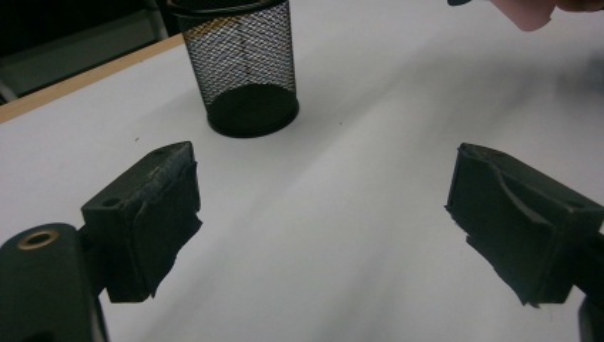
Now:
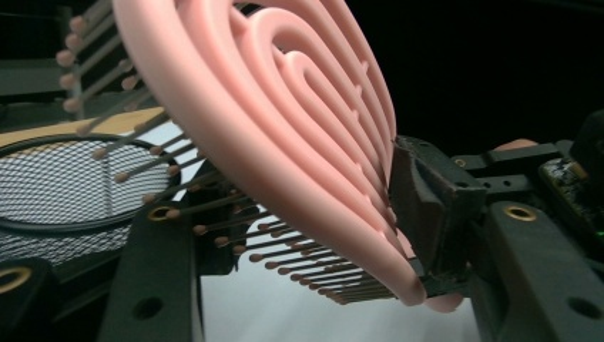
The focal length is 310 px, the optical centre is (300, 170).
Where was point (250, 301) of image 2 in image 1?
[357, 100]
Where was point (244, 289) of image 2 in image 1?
[351, 95]
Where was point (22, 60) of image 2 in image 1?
[119, 19]
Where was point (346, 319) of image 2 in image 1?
[441, 102]
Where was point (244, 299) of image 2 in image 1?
[353, 100]
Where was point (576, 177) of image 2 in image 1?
out of view
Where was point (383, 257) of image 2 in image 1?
moved
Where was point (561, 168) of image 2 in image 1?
out of view
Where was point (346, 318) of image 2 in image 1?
[441, 102]
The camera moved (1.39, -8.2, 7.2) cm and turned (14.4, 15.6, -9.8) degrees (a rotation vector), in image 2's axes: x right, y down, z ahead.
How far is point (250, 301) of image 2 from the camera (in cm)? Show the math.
Same point in image 1: (357, 100)
Lens distortion: small
With the camera's turn undone = (357, 100) rotated by (-14.4, -15.6, 9.8) degrees = (276, 183)
Parallax in y = 183 - 301 = -118 px
Pixels from centre = 183 - 170 = 13 px
Depth = (focal length · move down - pixels from centre · move ahead) / parallax = (310 · (-8.2) - 13 · 7.2) / (-118) = (-2542 - 93.6) / (-118) = -2635.6 / (-118) = 22.3 cm
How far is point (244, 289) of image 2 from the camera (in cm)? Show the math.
Same point in image 1: (351, 95)
Lens distortion: small
With the camera's turn undone = (351, 95) rotated by (-14.4, -15.6, 9.8) degrees = (271, 177)
Parallax in y = 177 - 289 = -112 px
Pixels from centre = 177 - 170 = 7 px
Depth = (focal length · move down - pixels from centre · move ahead) / parallax = (310 · (-8.2) - 7 · 7.2) / (-112) = (-2542 - 50.4) / (-112) = -2592.4 / (-112) = 23.1 cm
